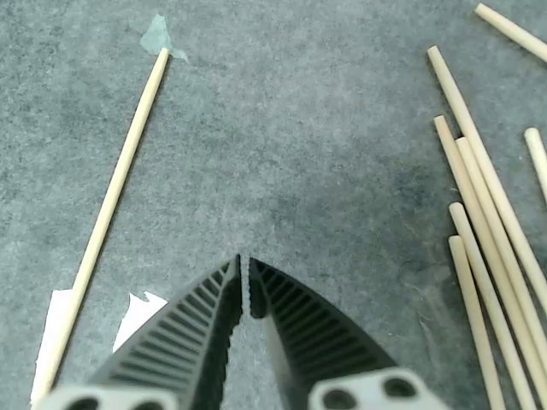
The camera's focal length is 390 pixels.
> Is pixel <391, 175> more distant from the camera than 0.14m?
yes
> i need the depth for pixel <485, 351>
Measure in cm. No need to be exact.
17cm
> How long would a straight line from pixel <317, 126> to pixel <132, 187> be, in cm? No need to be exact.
9cm
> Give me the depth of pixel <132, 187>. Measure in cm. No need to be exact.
18cm
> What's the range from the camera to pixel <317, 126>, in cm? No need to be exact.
18cm
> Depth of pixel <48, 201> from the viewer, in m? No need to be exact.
0.18m
